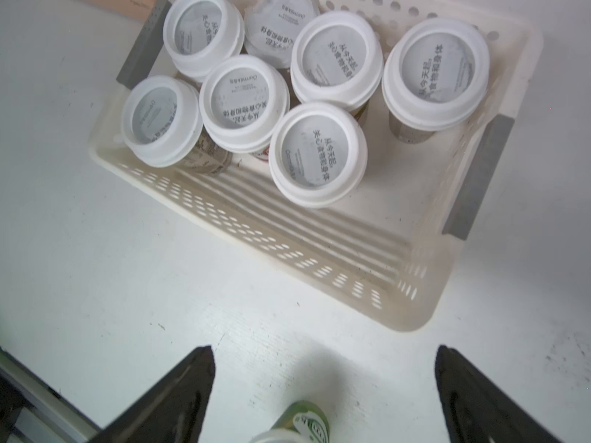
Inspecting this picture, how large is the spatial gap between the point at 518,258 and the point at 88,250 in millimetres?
454

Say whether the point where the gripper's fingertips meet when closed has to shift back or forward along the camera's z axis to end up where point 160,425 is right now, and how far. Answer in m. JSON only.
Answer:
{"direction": "back", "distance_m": 0.024}

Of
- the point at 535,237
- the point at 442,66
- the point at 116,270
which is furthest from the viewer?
the point at 116,270

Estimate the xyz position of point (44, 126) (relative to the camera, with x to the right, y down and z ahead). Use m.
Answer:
(-0.328, -0.117, 0.364)

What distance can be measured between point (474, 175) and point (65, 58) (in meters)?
0.51

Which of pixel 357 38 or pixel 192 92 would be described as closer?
pixel 357 38

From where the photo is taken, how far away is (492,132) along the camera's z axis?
14.6cm

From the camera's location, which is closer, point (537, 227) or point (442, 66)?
point (442, 66)

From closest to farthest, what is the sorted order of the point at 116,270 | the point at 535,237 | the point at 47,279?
the point at 535,237
the point at 116,270
the point at 47,279

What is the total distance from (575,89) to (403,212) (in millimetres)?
189

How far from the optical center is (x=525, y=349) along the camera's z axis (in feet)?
0.63

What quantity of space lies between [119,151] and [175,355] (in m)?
0.20

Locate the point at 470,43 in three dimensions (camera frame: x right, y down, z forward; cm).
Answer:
(12.0, -11.4, 15.8)

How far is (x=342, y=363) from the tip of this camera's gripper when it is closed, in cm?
15.6

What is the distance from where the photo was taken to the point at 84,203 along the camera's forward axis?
1.084 feet

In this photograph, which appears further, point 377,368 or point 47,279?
point 47,279

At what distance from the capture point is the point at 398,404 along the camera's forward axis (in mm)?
212

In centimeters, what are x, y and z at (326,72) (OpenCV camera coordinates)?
(2.5, -10.7, 18.9)

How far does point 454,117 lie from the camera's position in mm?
161

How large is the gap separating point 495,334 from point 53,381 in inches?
18.28

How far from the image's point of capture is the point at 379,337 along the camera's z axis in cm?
22.3

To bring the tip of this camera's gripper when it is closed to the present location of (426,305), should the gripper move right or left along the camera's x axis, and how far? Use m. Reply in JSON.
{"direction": "right", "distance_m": 0.068}

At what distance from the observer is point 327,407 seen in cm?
22.8

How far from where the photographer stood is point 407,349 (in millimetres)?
215

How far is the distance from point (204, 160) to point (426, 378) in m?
0.27

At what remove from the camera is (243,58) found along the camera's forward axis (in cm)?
20.0

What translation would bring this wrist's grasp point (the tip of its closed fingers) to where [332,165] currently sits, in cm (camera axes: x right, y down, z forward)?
(1.7, -8.8, 8.2)
